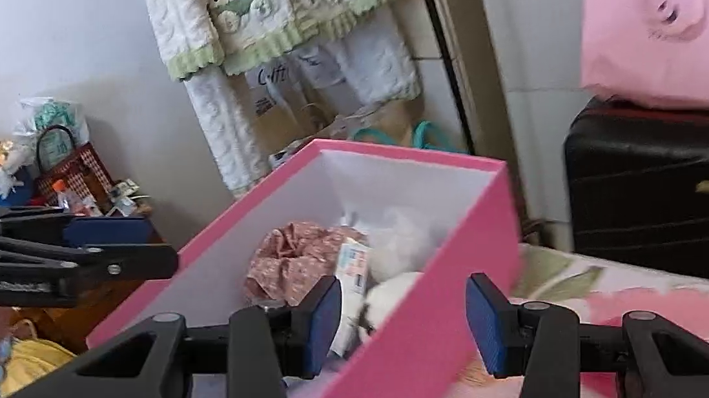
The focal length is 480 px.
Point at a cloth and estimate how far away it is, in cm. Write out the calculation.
Location: (290, 257)
Endpoints: (250, 294), (336, 226)
Apparent size = sqrt((336 - 250)^2 + (294 - 226)^2) = 110 px
Actual size: about 9.8 cm
Depth = focal length * actual size / apparent size = 480 * 9.8 / 110 = 42.8 cm
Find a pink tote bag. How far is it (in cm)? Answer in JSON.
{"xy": [671, 31], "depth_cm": 66.0}
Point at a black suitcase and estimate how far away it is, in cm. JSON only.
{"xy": [658, 186], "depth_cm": 71.7}
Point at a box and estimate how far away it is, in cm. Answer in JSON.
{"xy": [426, 334], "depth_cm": 28.1}
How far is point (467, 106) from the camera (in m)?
1.296
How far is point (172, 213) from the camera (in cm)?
151.3
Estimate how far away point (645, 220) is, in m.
0.765
